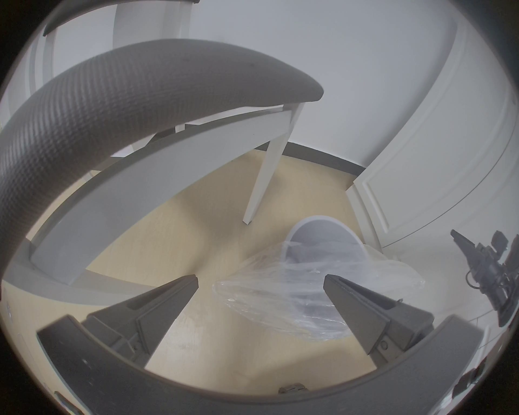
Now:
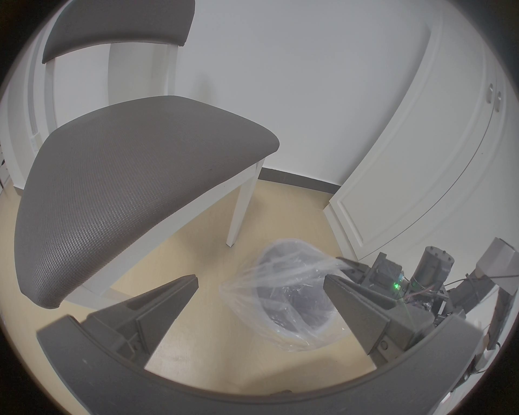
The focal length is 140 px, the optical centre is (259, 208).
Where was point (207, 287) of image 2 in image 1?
[220, 269]
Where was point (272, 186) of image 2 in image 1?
[293, 162]
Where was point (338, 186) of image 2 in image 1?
[363, 168]
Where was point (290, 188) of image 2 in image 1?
[312, 165]
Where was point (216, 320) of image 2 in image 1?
[229, 305]
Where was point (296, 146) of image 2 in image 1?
[321, 119]
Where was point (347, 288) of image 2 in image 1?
on the gripper
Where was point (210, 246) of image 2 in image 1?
[225, 222]
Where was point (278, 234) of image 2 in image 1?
[299, 214]
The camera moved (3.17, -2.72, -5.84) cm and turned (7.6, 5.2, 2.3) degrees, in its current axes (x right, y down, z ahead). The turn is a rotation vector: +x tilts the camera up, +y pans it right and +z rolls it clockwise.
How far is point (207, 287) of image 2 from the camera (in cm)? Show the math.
Match in image 1: (220, 269)
Lens distortion: too large to triangulate
Depth by eye ≈ 41.1 cm
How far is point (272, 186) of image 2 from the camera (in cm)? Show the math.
Match in image 1: (293, 162)
Lens distortion: small
Corrected for the turn = (293, 162) rotated by (-7.6, -5.2, -2.3) degrees = (277, 181)
Parallax in x = 277 - 272 = 5 px, too small to triangulate
Depth by eye ≈ 89.3 cm
